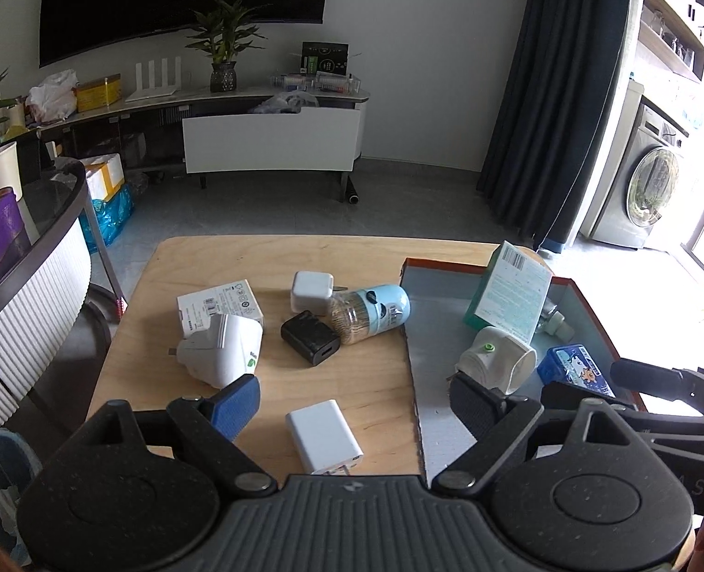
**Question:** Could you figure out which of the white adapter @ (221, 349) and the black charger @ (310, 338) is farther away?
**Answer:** The black charger, by depth.

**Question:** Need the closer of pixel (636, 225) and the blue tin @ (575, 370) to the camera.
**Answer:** The blue tin @ (575, 370) is nearer the lens.

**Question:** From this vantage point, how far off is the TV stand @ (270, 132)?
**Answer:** Roughly 99.0 centimetres.

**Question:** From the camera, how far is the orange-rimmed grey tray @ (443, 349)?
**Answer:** The orange-rimmed grey tray @ (443, 349) sits about 31.2 centimetres away.

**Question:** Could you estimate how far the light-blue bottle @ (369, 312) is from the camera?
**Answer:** It's 29.0 centimetres away.

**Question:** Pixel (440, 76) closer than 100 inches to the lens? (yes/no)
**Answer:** Yes

